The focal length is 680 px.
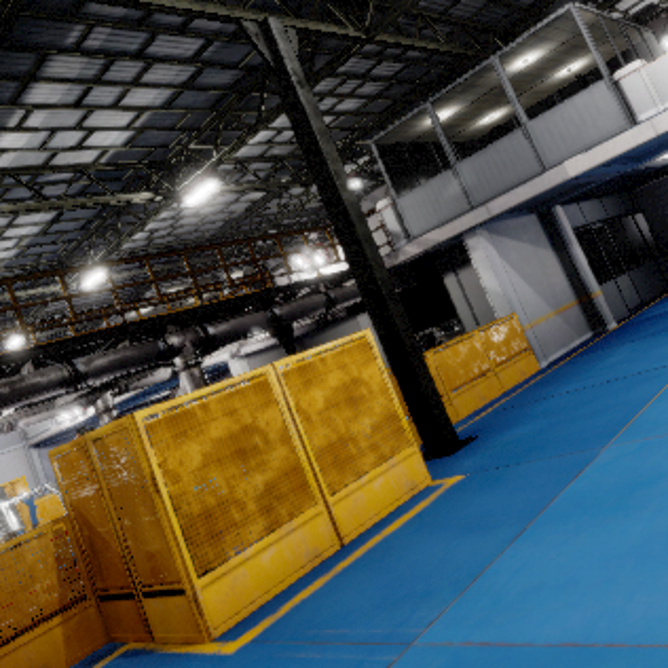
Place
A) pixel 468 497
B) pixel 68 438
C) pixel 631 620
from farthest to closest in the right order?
pixel 68 438, pixel 468 497, pixel 631 620

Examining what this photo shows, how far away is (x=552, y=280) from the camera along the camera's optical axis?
19045 millimetres

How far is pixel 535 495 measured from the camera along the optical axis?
717cm

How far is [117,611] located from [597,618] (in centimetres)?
535

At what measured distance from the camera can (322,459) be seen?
8.43m

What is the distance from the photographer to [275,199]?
28.0 metres

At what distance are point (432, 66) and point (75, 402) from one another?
1397cm

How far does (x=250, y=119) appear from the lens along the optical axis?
60.9ft

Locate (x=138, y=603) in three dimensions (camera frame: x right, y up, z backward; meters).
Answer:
(-2.08, -2.79, -7.28)

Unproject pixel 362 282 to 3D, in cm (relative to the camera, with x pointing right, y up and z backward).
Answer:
(44, 92, -1137)

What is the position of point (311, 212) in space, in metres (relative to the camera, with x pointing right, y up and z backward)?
(-1.18, 6.12, -32.97)

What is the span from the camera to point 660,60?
1354 cm

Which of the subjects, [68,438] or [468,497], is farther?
[68,438]

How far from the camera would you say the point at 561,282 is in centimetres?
1939

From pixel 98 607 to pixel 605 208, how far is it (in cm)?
2068

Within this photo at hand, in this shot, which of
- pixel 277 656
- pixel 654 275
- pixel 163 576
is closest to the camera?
pixel 277 656

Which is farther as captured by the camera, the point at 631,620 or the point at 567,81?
the point at 567,81

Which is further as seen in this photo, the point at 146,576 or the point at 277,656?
the point at 146,576

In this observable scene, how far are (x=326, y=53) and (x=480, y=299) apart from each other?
30.4ft

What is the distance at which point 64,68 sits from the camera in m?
12.4

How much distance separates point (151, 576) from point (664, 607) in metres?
4.81

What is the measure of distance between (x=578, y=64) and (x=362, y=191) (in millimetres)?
15089

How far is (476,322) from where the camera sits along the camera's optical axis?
71.9 feet
